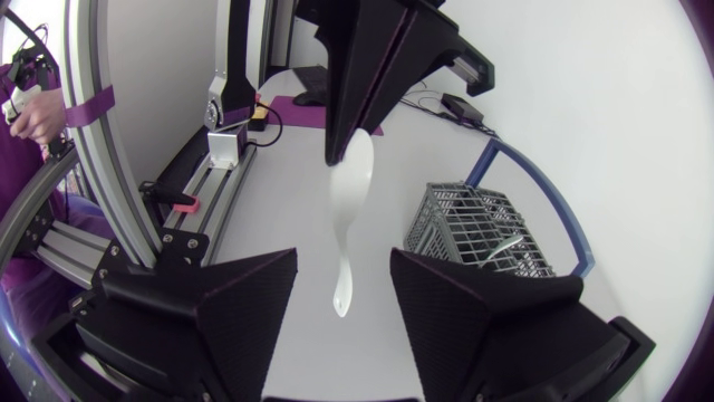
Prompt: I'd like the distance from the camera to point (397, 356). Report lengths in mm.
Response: 251 mm

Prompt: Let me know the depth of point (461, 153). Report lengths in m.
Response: 0.729 m

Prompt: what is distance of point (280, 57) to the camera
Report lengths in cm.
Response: 385.0 cm

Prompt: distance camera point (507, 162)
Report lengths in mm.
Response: 763 mm

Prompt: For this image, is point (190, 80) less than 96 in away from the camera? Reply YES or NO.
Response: YES

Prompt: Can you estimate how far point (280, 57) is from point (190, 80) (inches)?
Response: 103.5 in

